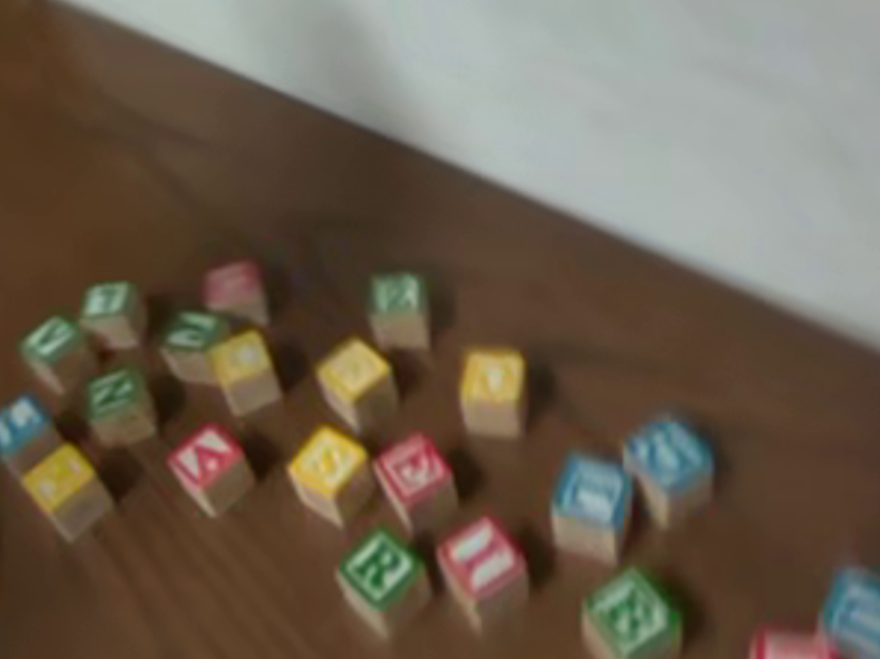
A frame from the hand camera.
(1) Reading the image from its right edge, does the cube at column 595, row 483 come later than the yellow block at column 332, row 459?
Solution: no
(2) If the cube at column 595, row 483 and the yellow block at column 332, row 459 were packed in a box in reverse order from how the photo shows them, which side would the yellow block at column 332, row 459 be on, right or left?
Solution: right
